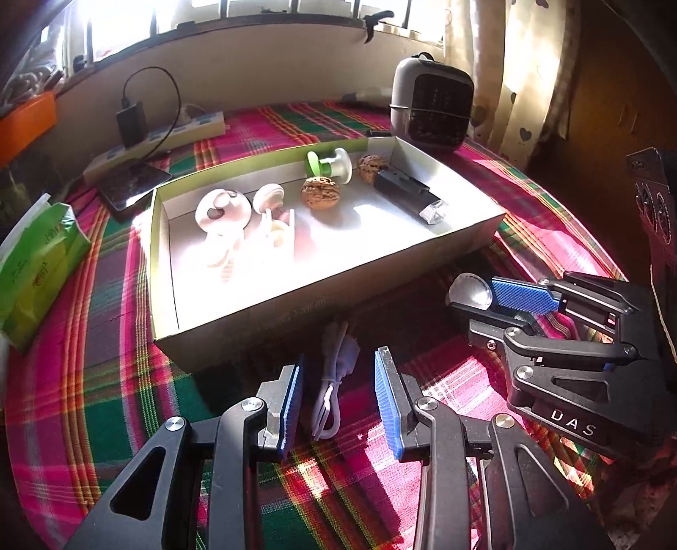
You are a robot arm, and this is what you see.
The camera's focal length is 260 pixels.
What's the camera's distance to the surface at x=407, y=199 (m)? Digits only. 0.202
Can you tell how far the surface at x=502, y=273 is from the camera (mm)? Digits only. 180
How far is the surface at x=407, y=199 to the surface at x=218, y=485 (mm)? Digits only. 216
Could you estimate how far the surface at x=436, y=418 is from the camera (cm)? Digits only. 7.0
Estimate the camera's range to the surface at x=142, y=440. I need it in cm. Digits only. 8.9
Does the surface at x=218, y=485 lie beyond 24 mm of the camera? yes
